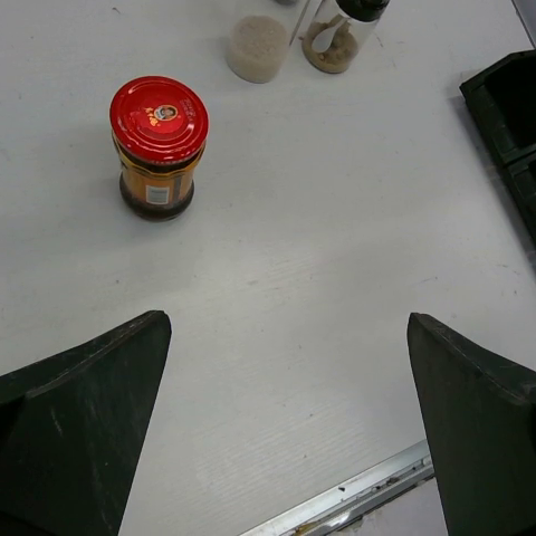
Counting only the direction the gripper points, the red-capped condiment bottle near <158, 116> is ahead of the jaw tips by 7.5 inches.
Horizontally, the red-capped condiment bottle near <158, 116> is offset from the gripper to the left.
